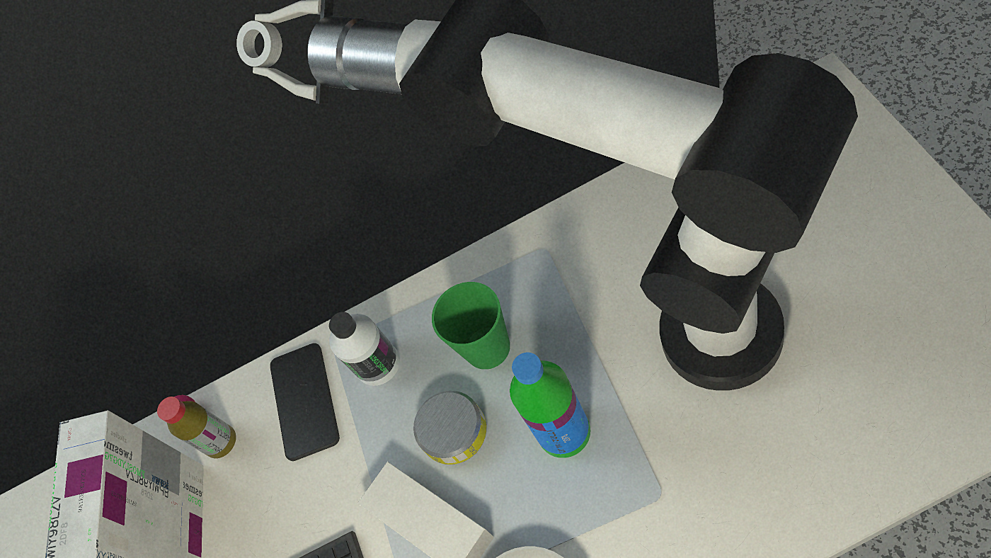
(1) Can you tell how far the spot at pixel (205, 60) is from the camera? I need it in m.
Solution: About 1.301m
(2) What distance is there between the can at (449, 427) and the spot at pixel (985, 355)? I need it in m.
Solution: About 0.611m
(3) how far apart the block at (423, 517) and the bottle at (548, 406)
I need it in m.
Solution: About 0.217m
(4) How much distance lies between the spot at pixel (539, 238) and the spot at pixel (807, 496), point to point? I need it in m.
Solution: About 0.470m
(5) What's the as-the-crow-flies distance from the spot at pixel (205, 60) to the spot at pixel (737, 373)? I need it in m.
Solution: About 0.830m
